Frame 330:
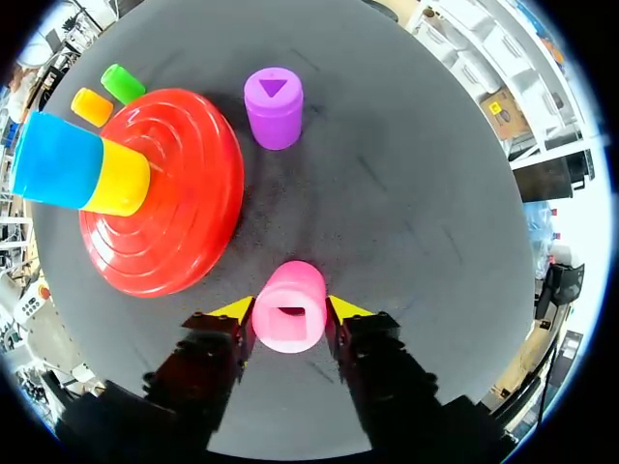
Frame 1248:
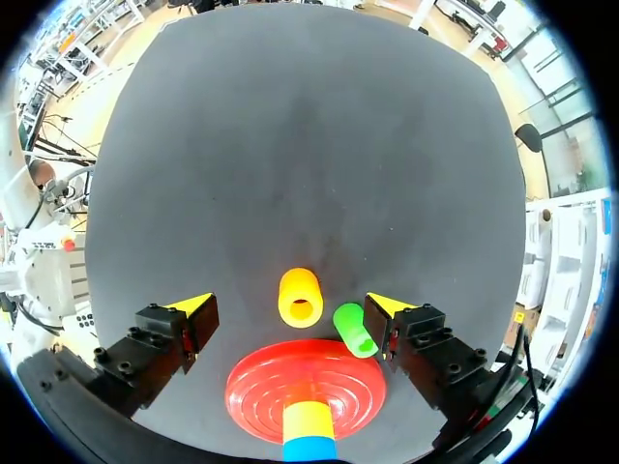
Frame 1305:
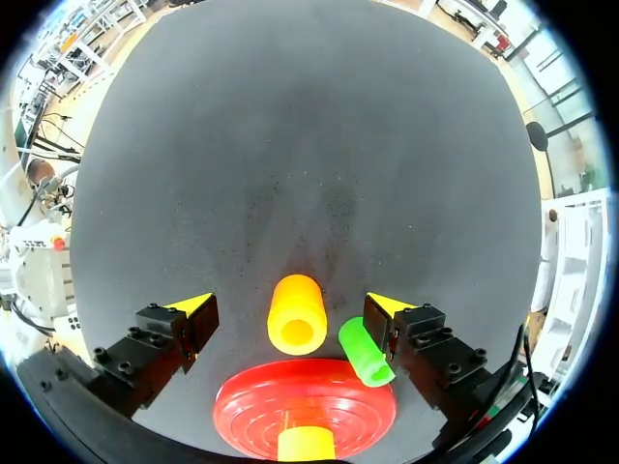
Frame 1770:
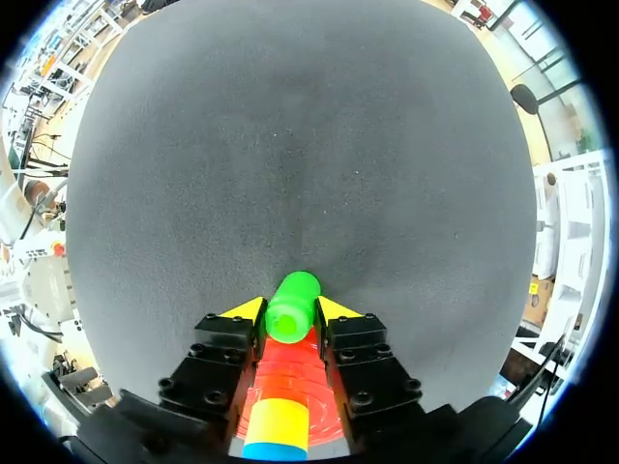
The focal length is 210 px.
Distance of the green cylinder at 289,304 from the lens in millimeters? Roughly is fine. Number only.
89

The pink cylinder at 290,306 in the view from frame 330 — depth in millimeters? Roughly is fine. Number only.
83

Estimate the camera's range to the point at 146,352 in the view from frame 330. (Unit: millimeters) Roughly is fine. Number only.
129

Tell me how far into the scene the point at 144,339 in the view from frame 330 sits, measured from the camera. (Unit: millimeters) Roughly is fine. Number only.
130

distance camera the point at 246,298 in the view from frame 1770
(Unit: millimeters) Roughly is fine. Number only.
137

